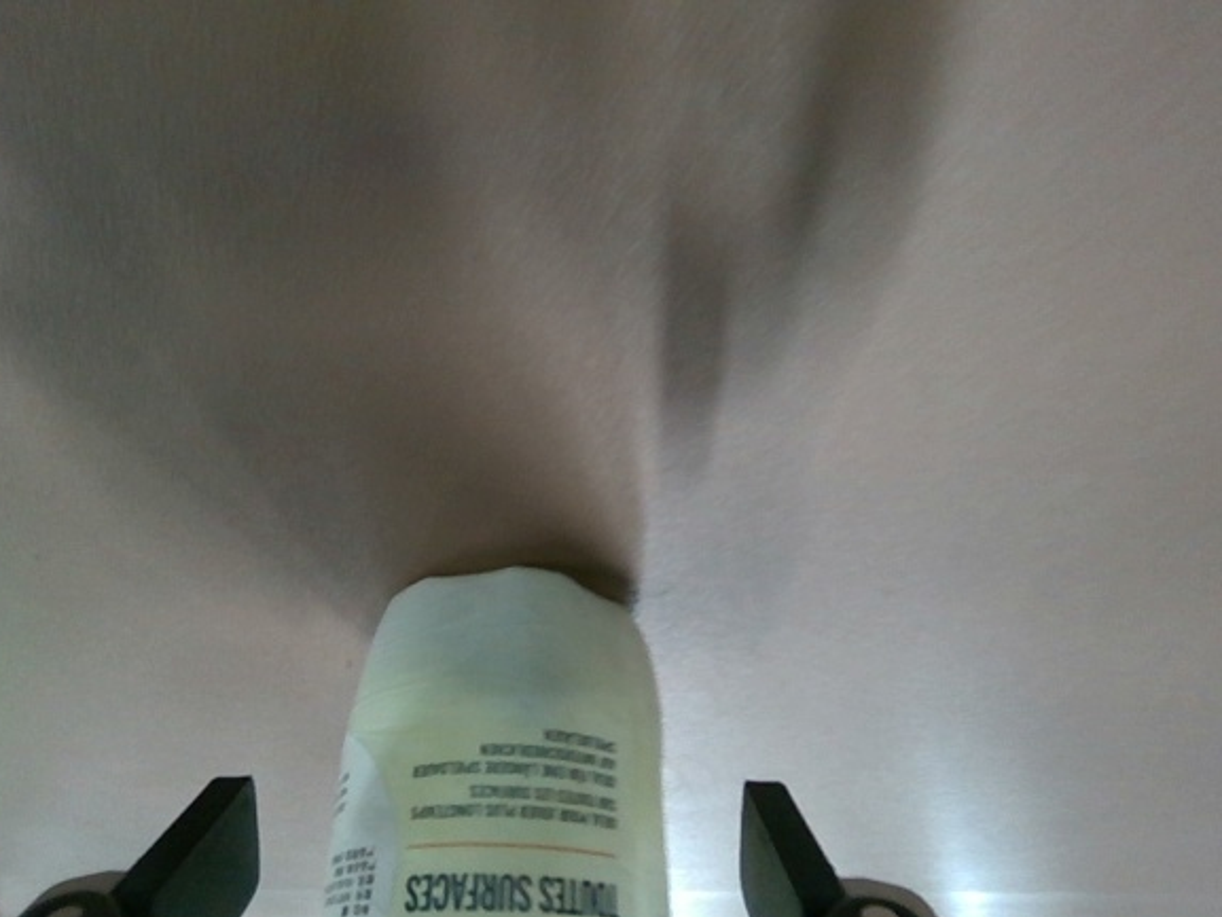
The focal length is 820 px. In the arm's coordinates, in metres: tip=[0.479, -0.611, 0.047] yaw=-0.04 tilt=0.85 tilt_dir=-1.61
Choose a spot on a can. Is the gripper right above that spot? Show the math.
Can: at (502, 803)
Going straight down, the gripper lands at: (506, 580)
Error right in the image ≈ 0.002 m
Error up in the image ≈ 0.020 m (as if seen from straight overhead; perspective puts the point's pixel below the landing spot)
Image right, in the arm's axes = (cos(yaw), sin(yaw)) = (cos(-0.04), sin(-0.04)) = (0.999, -0.040)
Image up, in the arm's axes = (-sin(yaw), cos(yaw)) = (0.040, 0.999)
Move = error right × image right + error up × image up = 0.002 × (0.999, -0.040) + 0.020 × (0.040, 0.999) = (0.003, 0.020) m
Target = tip + move = (0.479, -0.611) + (0.003, 0.020) = (0.482, -0.591) m
Length of the move = √(0.003² + 0.020²) = 0.02022 m
Lined up (within 0.02 m)? 0.02022 ≥ 0.02, so no
